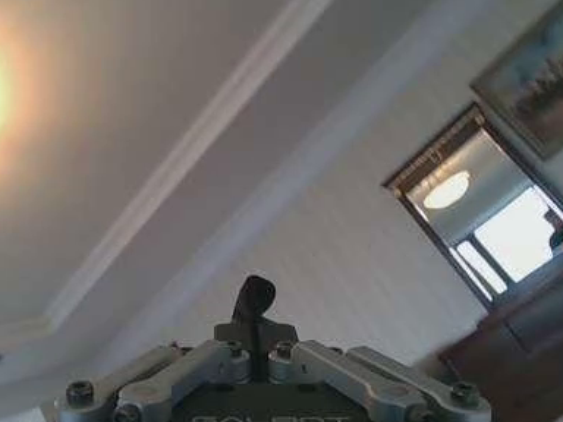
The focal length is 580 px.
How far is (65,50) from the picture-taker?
2210 mm

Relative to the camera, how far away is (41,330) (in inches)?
155.92

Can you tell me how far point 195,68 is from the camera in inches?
110.32

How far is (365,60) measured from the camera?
11.325 feet

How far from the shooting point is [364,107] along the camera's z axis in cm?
371.7

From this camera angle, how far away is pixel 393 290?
3687mm

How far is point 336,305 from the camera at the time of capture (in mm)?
3907

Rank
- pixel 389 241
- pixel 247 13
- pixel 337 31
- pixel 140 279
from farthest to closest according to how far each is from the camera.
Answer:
pixel 140 279, pixel 389 241, pixel 337 31, pixel 247 13

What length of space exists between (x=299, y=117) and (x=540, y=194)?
1.397m

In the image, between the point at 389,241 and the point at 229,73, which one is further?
the point at 389,241

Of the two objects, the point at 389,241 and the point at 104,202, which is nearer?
the point at 104,202

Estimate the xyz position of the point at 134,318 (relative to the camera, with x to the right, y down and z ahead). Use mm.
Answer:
(-1225, 897, 4688)

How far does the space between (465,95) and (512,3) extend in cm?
54.0

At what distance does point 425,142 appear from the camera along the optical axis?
3517mm

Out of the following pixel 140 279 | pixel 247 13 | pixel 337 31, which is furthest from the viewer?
pixel 140 279

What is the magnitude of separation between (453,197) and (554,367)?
1078mm

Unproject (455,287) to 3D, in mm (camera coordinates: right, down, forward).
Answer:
(1007, 450, 3479)

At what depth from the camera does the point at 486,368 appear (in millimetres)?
2945

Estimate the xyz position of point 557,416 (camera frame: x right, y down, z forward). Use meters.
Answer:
(1.257, 0.943, 2.764)

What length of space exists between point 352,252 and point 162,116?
5.222ft

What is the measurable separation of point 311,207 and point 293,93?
0.972 meters

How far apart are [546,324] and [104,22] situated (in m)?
2.376

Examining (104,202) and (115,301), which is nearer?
(104,202)
